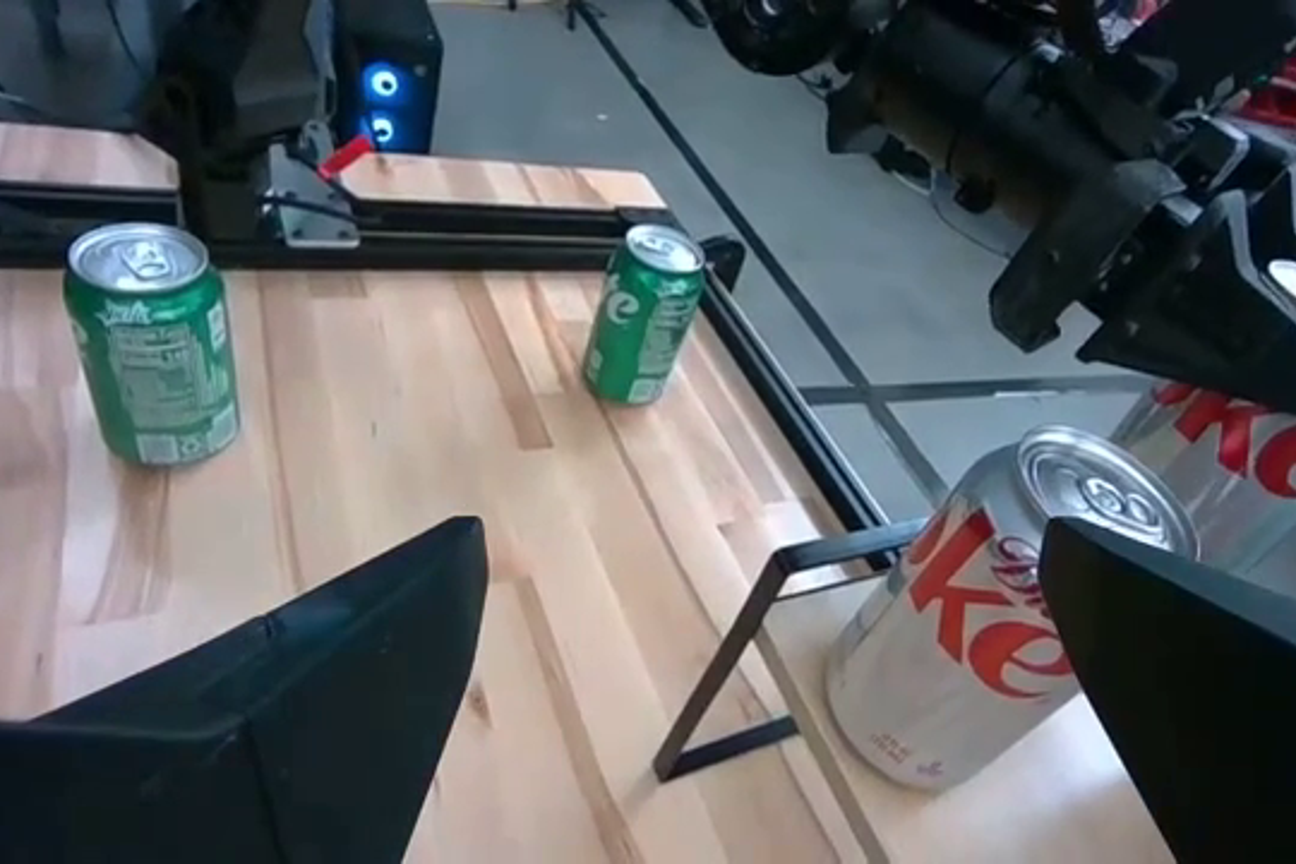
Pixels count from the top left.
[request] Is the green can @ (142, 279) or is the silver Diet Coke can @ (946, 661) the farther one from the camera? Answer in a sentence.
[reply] Between the green can @ (142, 279) and the silver Diet Coke can @ (946, 661), the greater distance from the camera belongs to the green can.
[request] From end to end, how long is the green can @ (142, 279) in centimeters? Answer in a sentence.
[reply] The maximum extent of the green can @ (142, 279) is roughly 12.4 cm.
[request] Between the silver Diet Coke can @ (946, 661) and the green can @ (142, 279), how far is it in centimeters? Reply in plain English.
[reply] Straight-line distance, the green can @ (142, 279) to the silver Diet Coke can @ (946, 661): 37.8 cm.
